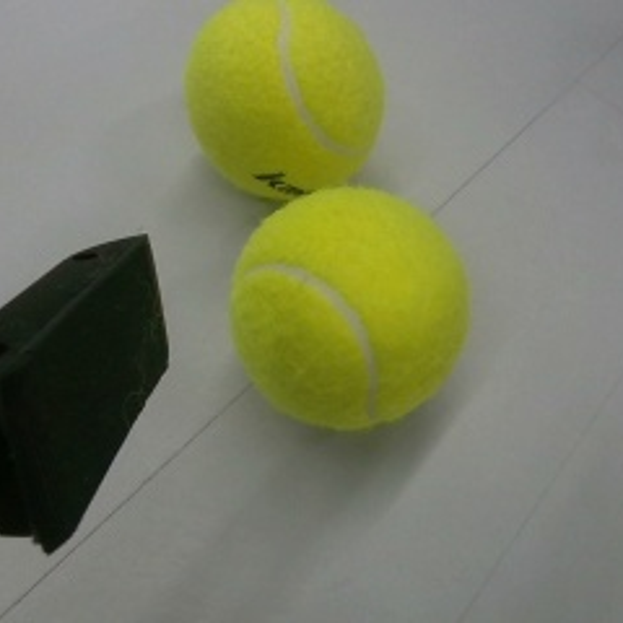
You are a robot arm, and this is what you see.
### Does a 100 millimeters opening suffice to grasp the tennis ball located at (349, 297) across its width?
yep

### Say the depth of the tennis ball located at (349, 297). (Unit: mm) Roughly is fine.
About 129 millimeters from the camera.

